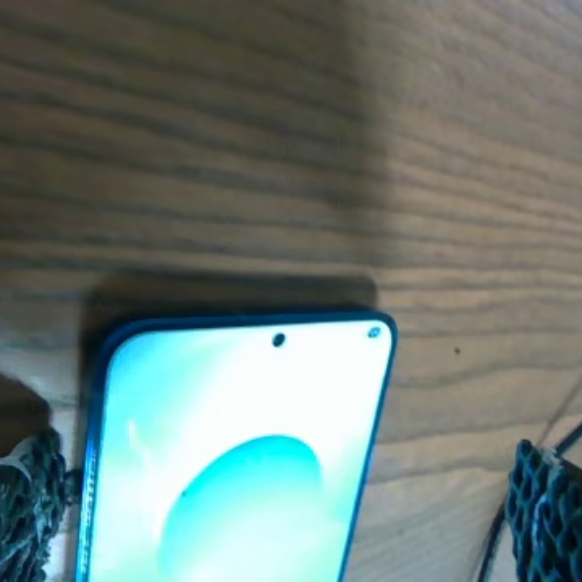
Query: How far is the fingertip position from the phone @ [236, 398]?
Result: 2.0 centimetres from the fingertips.
